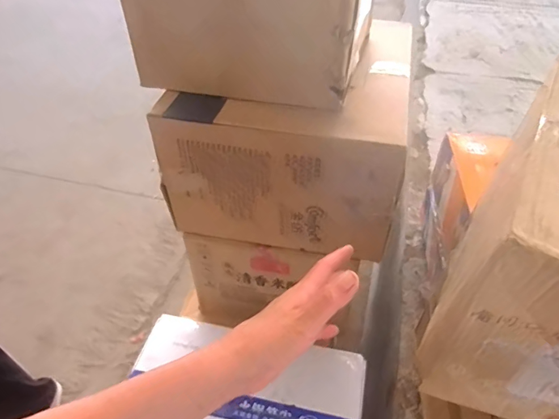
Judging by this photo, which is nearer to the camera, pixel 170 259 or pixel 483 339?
pixel 483 339

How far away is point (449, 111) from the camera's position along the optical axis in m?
1.279

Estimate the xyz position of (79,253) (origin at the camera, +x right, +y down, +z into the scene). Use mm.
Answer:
(-778, 173, 1733)

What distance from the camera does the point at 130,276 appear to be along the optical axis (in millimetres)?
1717

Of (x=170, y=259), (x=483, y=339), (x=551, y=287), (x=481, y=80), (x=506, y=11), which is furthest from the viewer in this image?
(x=506, y=11)

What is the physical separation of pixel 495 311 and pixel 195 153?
0.417m

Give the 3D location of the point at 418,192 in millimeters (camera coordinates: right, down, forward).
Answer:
(322, -40, 1033)

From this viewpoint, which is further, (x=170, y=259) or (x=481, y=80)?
(x=170, y=259)

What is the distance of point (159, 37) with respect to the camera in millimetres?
577

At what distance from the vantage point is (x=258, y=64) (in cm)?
57.4

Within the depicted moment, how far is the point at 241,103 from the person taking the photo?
0.604 metres

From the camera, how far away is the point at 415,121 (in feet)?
4.051

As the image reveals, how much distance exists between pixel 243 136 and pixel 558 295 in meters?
0.392

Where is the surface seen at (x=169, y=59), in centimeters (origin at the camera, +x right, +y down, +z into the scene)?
(-14.7, -20.1, 59.4)

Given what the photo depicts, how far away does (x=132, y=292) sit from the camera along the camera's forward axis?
5.516 ft

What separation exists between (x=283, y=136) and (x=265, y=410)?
0.413 metres

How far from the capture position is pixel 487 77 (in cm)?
144.8

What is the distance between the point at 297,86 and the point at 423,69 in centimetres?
110.7

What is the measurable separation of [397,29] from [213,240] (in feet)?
1.608

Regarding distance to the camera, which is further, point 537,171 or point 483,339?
point 483,339

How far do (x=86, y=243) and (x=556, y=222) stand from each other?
174.6 cm

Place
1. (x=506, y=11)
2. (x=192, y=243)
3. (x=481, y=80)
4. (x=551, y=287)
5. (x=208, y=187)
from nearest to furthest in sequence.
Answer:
(x=551, y=287)
(x=208, y=187)
(x=192, y=243)
(x=481, y=80)
(x=506, y=11)

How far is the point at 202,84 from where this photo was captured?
0.608m
